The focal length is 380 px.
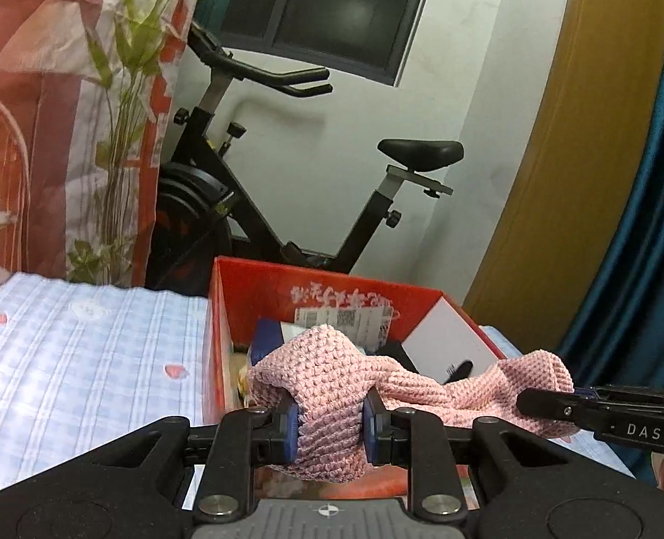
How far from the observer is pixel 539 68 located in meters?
0.795

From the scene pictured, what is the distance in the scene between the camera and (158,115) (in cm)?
82.8

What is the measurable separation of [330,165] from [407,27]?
0.627 m

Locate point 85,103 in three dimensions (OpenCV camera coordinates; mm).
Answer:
(-441, -312, 529)

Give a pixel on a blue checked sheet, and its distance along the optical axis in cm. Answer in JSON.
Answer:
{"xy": [60, 366], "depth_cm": 33.3}

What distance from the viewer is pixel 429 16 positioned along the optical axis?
110.5cm

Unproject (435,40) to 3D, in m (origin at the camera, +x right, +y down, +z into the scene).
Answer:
(0.366, -0.827, 1.140)

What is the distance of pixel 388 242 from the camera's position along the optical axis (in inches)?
55.81

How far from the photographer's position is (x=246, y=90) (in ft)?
3.998

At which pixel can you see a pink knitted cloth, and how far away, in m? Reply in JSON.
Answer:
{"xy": [337, 391], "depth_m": 0.132}

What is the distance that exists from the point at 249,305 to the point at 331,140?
99.7cm

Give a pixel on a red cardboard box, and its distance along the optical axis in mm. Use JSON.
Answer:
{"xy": [327, 284], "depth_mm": 447}

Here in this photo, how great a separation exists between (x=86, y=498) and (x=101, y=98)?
75.5cm

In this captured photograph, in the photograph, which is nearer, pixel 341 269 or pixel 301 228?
pixel 341 269

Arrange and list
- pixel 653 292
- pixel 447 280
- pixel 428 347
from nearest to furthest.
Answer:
pixel 428 347 < pixel 653 292 < pixel 447 280

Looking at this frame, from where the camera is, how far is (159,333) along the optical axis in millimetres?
447

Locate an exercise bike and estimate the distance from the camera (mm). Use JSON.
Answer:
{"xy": [246, 203], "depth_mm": 1090}

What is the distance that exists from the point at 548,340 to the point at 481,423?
95.1 centimetres

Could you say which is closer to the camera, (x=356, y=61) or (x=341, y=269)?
(x=341, y=269)

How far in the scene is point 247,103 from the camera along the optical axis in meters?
1.233

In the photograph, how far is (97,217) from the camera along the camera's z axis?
70.0 centimetres
